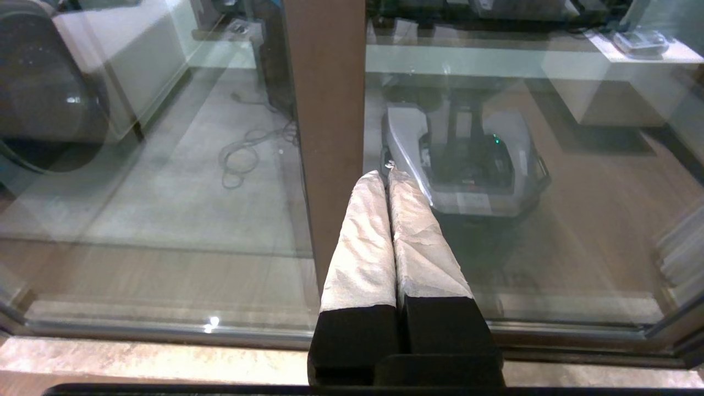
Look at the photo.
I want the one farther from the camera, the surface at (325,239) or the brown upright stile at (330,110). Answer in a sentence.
Comparing the surface at (325,239) with the brown upright stile at (330,110), the object at greater depth is the surface at (325,239).
